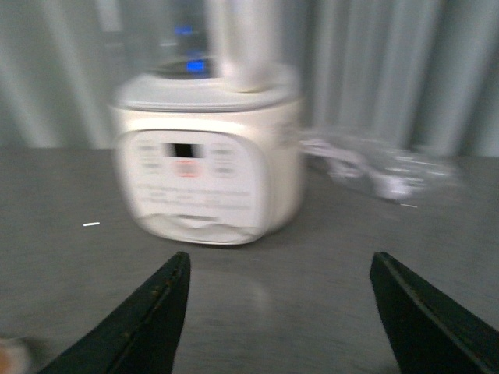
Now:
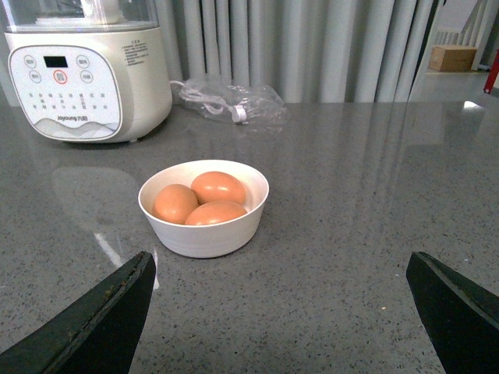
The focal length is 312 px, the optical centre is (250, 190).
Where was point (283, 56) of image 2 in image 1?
[439, 95]
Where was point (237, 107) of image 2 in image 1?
[393, 179]
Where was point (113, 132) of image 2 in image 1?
[249, 236]
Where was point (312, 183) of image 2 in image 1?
out of view
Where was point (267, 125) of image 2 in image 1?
[435, 204]
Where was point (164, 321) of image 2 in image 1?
out of view
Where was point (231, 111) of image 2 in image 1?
[377, 178]
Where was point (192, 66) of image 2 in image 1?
[318, 110]
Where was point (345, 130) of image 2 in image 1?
out of view
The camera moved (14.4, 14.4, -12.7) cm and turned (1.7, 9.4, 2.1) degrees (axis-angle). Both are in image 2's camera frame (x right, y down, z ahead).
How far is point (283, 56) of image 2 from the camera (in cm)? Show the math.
Match in image 1: (439, 95)
Lens distortion: small
With the camera's turn undone = (439, 95) rotated by (-1.7, -9.4, -2.1) degrees = (371, 107)
Disparity in x = 371 - 283 = 88 px
Pixels from centre = 371 - 250 = 121 px
Depth = (focal length * move right - pixels from centre * move ahead) / disparity = (312 * 14.4 - 121 * (-12.7)) / 88 = (4492.8 - (-1536.7)) / 88 = 6029.5 / 88 = 68.5 cm
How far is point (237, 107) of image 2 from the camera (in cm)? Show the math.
Match in image 1: (393, 179)
Lens distortion: small
With the camera's turn undone = (393, 179) rotated by (-1.7, -9.4, -2.1) degrees = (335, 185)
Disparity in x = 335 - 237 = 98 px
Pixels from centre = 335 - 250 = 85 px
Depth = (focal length * move right - pixels from centre * move ahead) / disparity = (312 * 14.4 - 85 * (-12.7)) / 98 = (4492.8 - (-1079.5)) / 98 = 5572.3 / 98 = 56.9 cm
